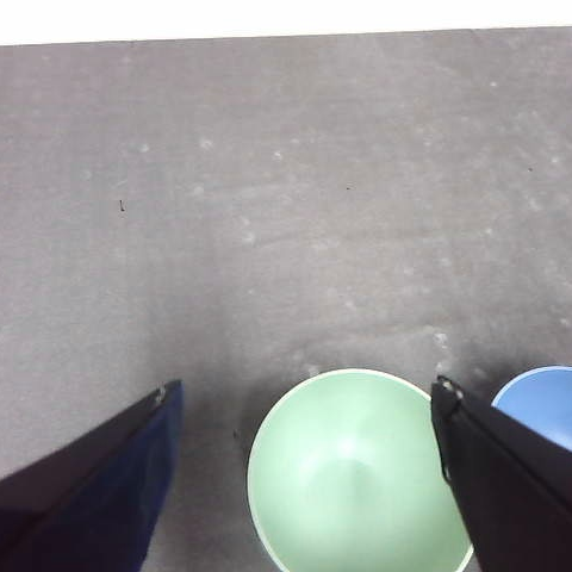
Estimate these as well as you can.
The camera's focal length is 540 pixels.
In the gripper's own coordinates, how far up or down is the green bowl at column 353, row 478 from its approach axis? Down by 20.6 centimeters
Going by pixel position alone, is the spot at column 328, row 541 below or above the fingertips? Below
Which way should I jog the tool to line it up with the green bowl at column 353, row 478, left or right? Right
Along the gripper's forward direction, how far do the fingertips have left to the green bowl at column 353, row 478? Roughly 21.7 centimeters
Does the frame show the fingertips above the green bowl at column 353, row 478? Yes
